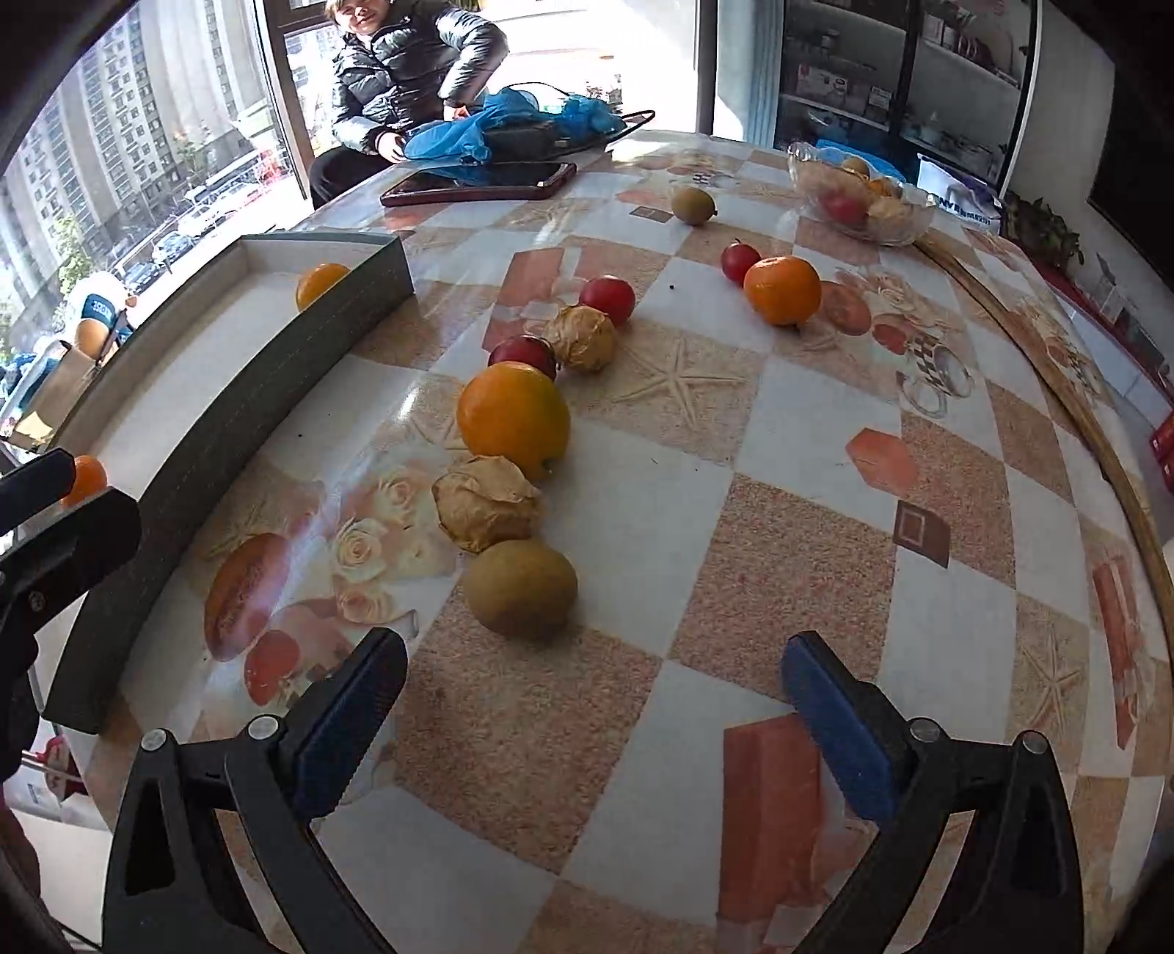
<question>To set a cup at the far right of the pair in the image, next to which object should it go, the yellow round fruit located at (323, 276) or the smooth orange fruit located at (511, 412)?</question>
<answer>the smooth orange fruit</answer>
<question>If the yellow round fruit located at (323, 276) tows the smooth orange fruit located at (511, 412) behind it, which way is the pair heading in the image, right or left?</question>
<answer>left</answer>
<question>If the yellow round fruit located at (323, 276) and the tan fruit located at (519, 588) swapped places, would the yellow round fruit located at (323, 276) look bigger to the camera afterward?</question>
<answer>yes</answer>
